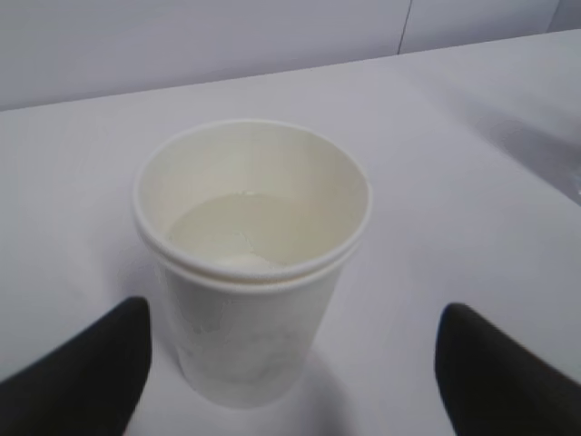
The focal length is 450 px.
Looking at this photo, would you say point (116, 260) is nearer to the camera than point (159, 250)?
Answer: Nope.
Let me know whether the cup at (250, 318) is farther from the camera than 7 centimeters.
Answer: Yep.
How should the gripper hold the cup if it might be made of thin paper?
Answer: Squeeze its sides gently and keep it upright so that it isn't crushed or tipped.
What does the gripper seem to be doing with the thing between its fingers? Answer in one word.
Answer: Grasping
Tell me how far into the scene point (268, 302) sits, measured from the camera. (Unit: cm)
Answer: ~12 centimeters.
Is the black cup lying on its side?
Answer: The cup isn't black or on its side; it's white and standing upright.
Please compute the straight-line distance between the cup at (250, 318) and point (116, 260). (Unit: cm)
Answer: ~12 centimeters.
